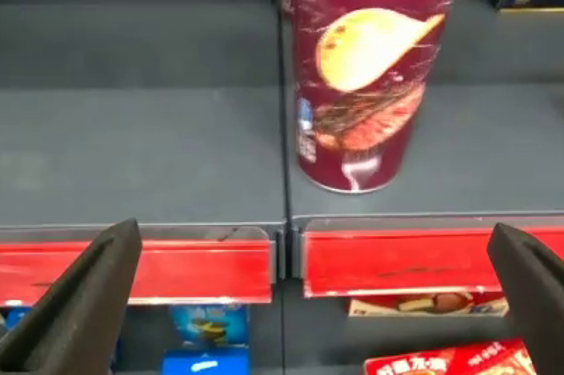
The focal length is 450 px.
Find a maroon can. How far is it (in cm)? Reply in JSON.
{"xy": [366, 40], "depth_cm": 19.5}
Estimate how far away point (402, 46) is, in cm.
19.7
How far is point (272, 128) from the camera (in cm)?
29.8
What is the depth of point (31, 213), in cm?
26.1
